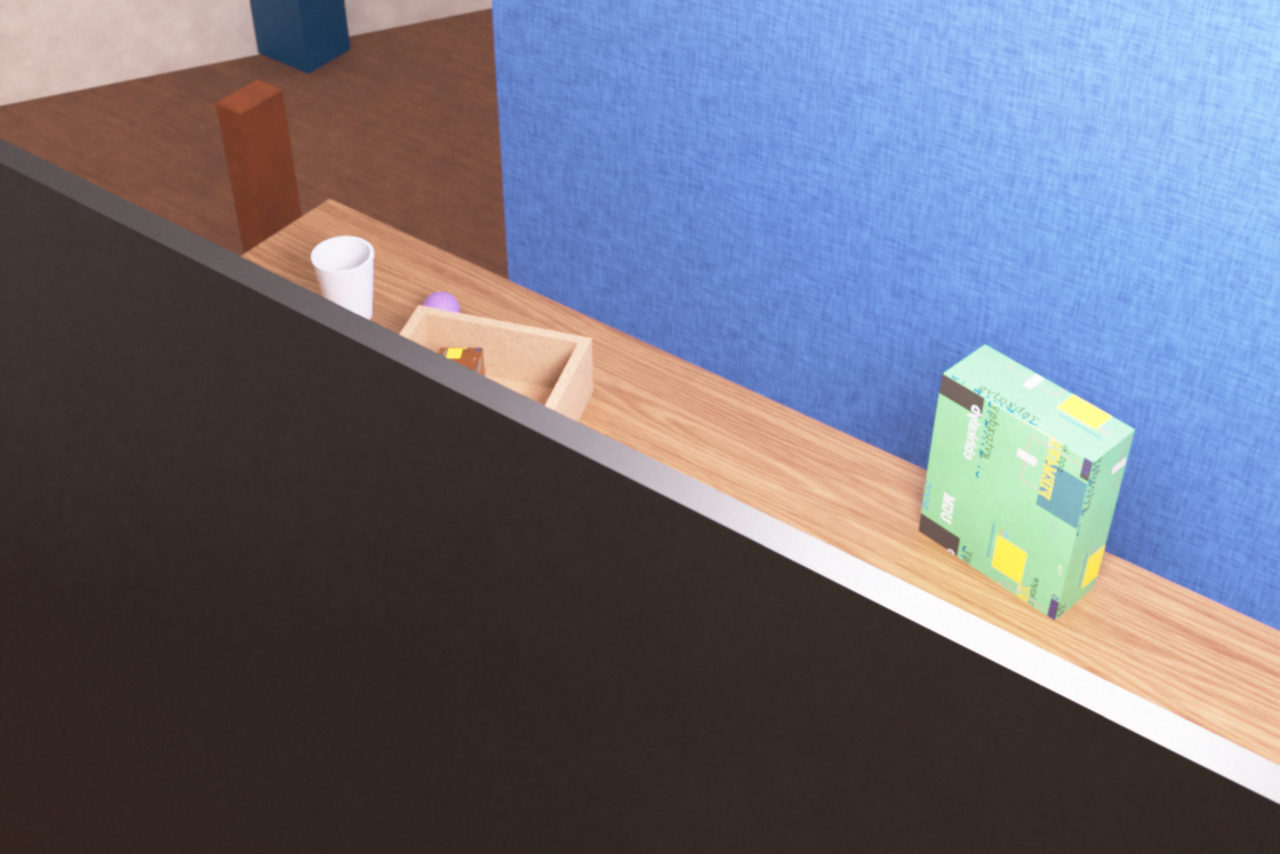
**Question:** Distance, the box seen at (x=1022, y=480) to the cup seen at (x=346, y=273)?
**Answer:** roughly 0.79 meters

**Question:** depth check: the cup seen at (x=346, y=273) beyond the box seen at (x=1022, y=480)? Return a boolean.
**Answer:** true

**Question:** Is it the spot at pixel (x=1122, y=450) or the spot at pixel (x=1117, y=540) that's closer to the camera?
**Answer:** the spot at pixel (x=1122, y=450)

